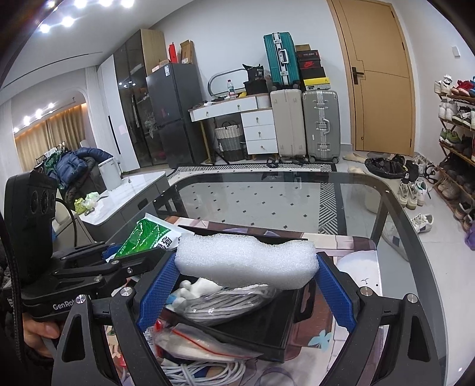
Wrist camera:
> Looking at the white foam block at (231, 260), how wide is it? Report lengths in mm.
32
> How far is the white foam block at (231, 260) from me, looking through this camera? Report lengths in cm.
10.3
